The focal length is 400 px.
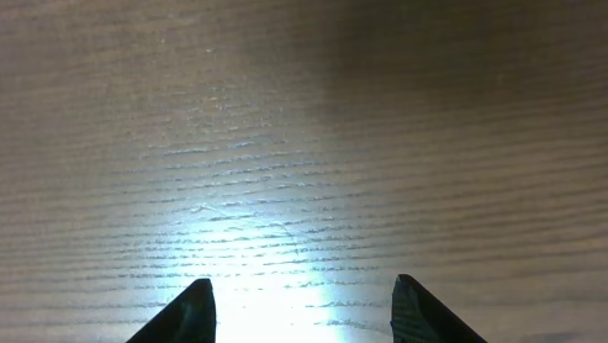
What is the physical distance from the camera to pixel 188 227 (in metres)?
0.192

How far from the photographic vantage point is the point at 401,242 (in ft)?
0.622

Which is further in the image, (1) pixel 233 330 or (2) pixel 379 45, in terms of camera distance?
(1) pixel 233 330

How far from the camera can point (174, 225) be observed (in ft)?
0.628

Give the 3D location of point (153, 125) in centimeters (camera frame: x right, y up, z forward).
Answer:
(-6.9, 2.1, 18.4)

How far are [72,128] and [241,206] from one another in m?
0.087

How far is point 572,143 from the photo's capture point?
179mm

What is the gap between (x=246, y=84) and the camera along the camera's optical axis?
17.9cm

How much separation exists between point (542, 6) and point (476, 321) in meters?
0.147

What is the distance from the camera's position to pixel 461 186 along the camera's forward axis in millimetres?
184

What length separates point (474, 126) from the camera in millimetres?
179

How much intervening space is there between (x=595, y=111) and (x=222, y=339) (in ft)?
0.671

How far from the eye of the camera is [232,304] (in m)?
0.198

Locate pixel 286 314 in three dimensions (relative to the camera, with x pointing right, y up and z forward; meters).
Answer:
(-0.008, -0.070, 0.198)

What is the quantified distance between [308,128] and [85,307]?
0.143m

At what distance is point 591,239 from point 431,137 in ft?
0.296

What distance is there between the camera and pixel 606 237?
0.611 ft

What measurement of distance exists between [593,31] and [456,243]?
0.110 m

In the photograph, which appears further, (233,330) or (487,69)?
(233,330)

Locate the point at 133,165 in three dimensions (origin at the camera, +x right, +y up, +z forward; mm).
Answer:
(-80, 3, 187)
